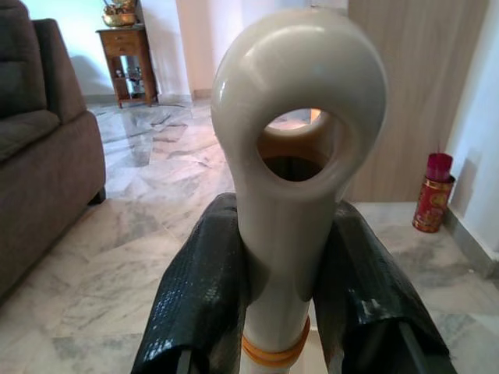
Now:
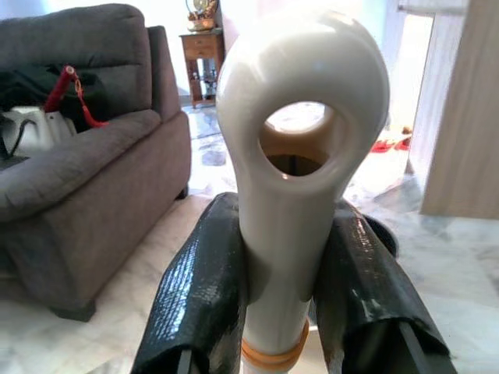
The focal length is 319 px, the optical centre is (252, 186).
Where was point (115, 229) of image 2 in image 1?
[2, 242]
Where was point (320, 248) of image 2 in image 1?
on the gripper
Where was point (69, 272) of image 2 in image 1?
out of view
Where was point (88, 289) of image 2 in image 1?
out of view
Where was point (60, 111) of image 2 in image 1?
out of view
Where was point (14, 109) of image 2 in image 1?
out of view
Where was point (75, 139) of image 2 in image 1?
out of view
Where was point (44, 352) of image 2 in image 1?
out of view
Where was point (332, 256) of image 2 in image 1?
on the gripper
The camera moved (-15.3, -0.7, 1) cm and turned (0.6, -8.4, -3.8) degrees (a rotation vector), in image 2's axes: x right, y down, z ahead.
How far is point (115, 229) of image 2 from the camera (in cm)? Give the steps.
Match in image 1: (2, 242)
Lens distortion: small
With the camera's turn undone = (2, 242) rotated by (-0.6, 8.4, 3.8) degrees = (67, 226)
Parallax in x = 67 - 115 = -48 px
Pixels from centre = 67 - 252 = -185 px
Depth = (focal length * move right - pixels from centre * move ahead) / parallax = (319 * (-15.3) - (-185) * 1) / (-48) = (-4880.7 - (-185)) / (-48) = -4695.7 / (-48) = 97.8 cm
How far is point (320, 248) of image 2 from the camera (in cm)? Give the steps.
Match in image 1: it moves with the camera, so can't triangulate
Estimated depth ~ 7.1 cm
